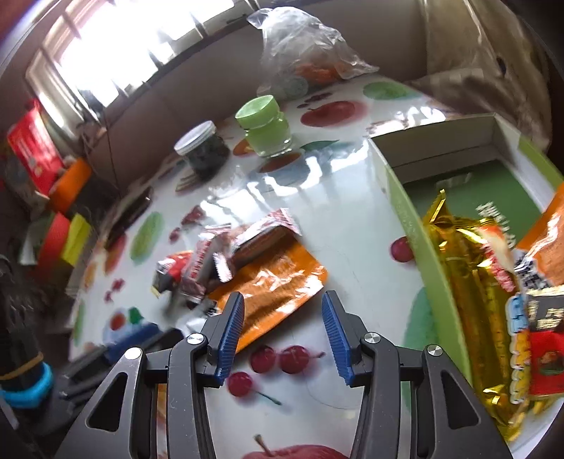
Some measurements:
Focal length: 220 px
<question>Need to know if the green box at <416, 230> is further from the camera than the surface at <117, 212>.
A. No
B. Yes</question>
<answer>A. No</answer>
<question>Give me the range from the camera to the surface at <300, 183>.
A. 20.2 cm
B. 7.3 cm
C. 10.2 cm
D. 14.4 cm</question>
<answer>A. 20.2 cm</answer>
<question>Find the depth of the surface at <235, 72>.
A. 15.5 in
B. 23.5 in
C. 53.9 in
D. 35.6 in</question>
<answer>A. 15.5 in</answer>
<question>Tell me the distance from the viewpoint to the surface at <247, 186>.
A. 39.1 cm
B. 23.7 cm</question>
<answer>B. 23.7 cm</answer>
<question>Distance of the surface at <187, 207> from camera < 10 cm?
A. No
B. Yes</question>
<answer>A. No</answer>
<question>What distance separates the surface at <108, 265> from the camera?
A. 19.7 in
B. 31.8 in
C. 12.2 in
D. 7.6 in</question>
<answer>C. 12.2 in</answer>
